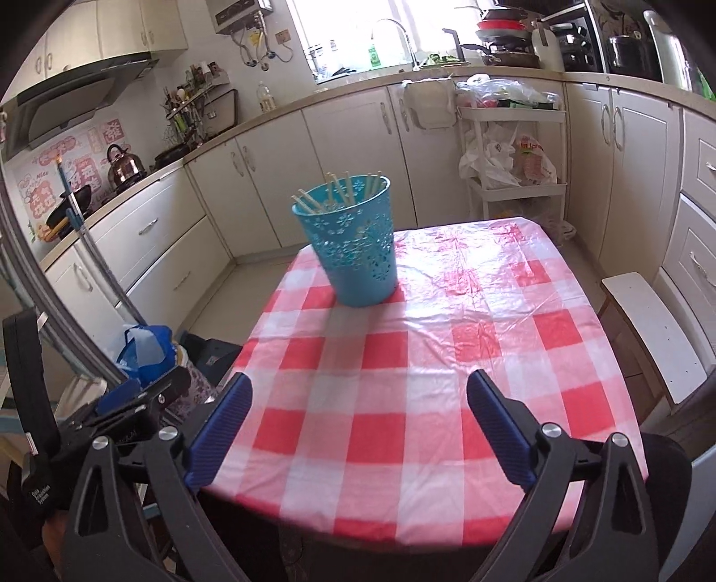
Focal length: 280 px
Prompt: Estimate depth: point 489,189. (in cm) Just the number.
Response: 80.3

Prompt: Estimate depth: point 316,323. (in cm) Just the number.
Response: 39.9

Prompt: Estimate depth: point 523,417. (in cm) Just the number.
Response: 7.5

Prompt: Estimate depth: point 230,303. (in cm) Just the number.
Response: 133.0

